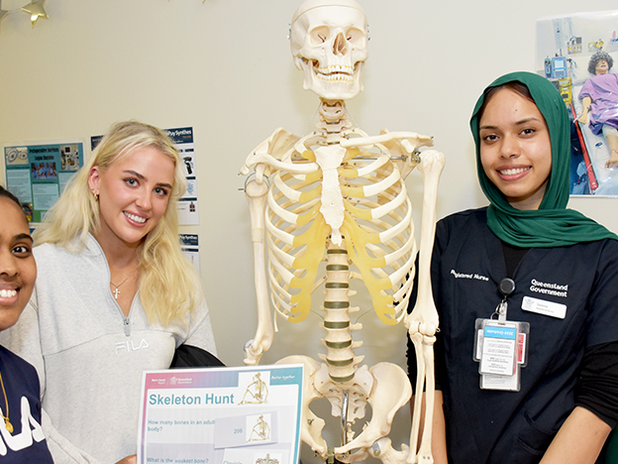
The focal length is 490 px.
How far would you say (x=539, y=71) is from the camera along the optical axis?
179 cm

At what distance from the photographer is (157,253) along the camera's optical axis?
1532mm

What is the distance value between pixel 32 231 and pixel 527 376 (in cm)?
241

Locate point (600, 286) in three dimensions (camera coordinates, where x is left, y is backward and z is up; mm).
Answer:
(-756, -1309, -140)

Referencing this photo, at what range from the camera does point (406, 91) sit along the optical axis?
6.40ft

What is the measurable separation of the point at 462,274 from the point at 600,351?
385mm

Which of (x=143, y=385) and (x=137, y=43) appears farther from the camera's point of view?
(x=137, y=43)

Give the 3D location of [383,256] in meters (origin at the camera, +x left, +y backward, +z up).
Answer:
(-0.21, -1.41, -0.07)

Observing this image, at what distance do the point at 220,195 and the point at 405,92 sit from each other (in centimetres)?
92

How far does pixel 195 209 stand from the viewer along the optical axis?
2259mm

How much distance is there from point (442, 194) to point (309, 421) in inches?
39.8

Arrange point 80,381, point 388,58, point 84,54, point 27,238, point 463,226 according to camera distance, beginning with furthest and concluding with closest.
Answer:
point 84,54, point 388,58, point 463,226, point 80,381, point 27,238

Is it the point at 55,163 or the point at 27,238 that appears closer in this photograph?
the point at 27,238

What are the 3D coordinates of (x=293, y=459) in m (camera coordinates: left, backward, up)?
(0.04, -1.14, -0.53)

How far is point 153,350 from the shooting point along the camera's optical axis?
1365 mm

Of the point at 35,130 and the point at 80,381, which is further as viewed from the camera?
the point at 35,130

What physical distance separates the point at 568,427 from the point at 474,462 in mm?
270

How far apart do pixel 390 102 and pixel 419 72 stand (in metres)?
0.15

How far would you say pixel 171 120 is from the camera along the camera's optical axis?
2246 millimetres

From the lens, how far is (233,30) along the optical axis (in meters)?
2.12

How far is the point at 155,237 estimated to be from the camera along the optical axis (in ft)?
5.05

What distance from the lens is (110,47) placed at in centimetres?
230

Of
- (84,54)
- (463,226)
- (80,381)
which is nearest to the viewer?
(80,381)
